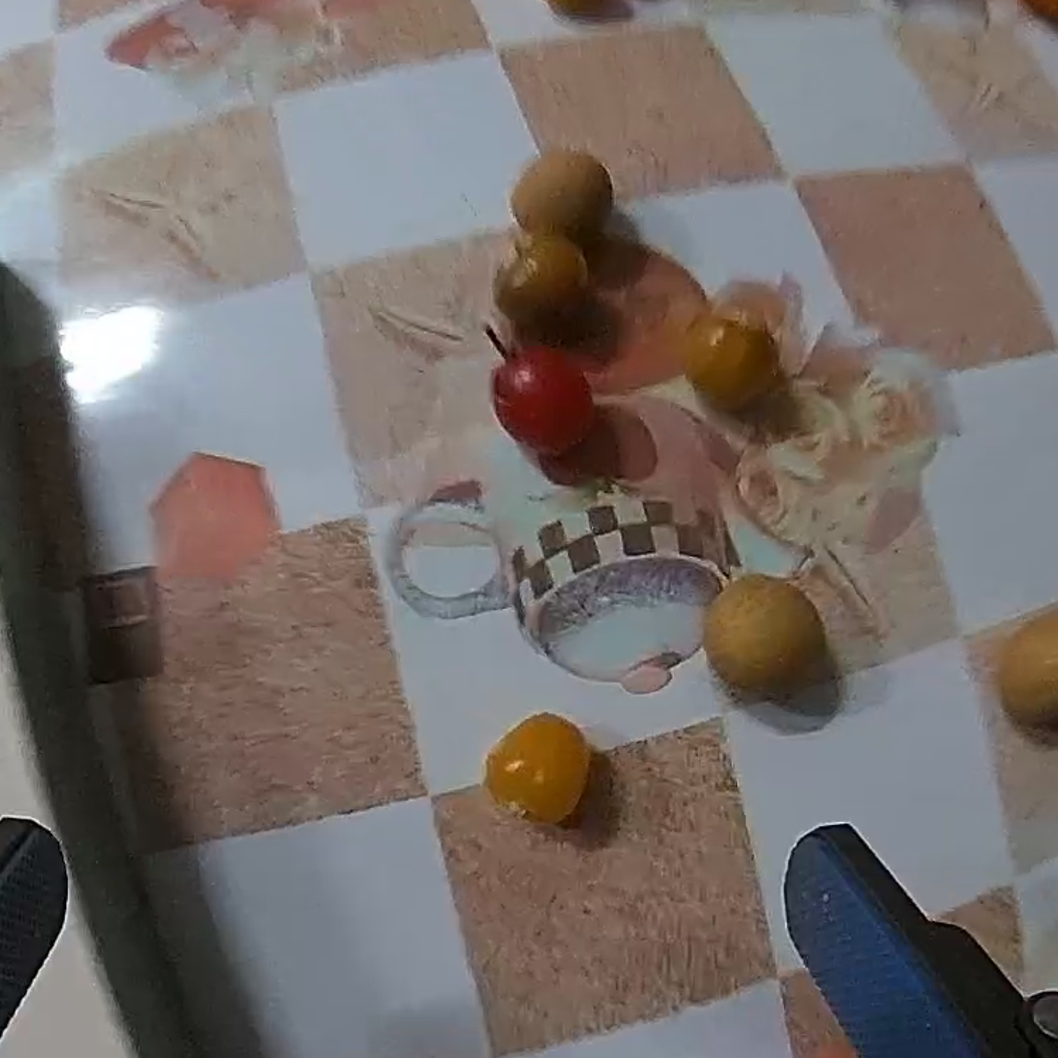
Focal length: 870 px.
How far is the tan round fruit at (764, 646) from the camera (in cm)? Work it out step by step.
Physical span ~ 2.4 cm
Opposite edges: (764, 575), (764, 694)
Span in the image = 694 - 575 = 119 px
Distance = focal length * physical span / span in the image = 870 * 2.4 / 119 = 17.5 cm
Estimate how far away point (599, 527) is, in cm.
18.9
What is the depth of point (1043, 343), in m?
0.190
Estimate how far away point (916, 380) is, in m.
0.190
